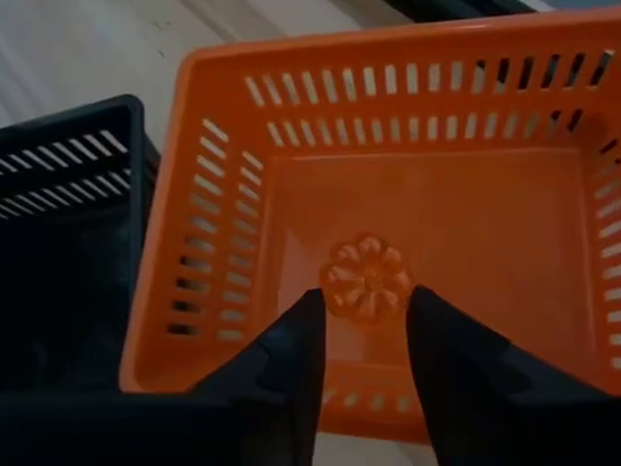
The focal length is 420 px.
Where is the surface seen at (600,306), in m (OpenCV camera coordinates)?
(0.097, 0.024, 0.136)

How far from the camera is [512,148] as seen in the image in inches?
6.38

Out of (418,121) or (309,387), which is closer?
(309,387)

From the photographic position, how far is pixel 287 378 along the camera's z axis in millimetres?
62

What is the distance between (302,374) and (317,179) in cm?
12.4

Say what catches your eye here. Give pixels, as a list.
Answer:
- orange trinket [368,277]

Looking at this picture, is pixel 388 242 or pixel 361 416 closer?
pixel 361 416

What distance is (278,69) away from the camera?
144 mm

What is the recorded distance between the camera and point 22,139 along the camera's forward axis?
162mm

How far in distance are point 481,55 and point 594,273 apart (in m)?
0.08

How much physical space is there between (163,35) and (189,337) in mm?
177

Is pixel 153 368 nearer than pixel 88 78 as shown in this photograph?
Yes

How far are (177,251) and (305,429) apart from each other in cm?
7.9

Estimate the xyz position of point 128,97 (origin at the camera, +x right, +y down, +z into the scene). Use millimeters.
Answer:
(-64, -48, 150)

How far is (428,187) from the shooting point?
0.556 ft

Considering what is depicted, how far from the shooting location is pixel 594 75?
0.435 feet

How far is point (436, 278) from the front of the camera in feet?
0.52

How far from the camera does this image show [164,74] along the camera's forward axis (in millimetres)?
224
